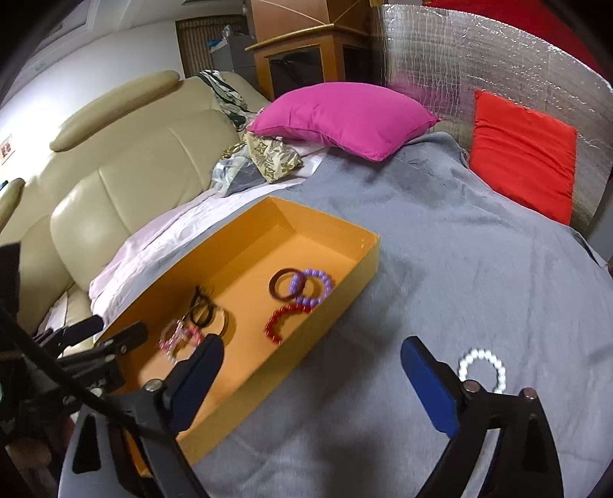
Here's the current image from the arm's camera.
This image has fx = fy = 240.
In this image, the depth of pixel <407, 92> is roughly 25.7 in.
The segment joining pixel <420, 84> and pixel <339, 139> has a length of 24.0 in.
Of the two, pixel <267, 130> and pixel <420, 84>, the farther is pixel <420, 84>.
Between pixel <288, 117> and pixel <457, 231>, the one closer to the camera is pixel <457, 231>.
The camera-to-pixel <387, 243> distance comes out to 13.6 in.
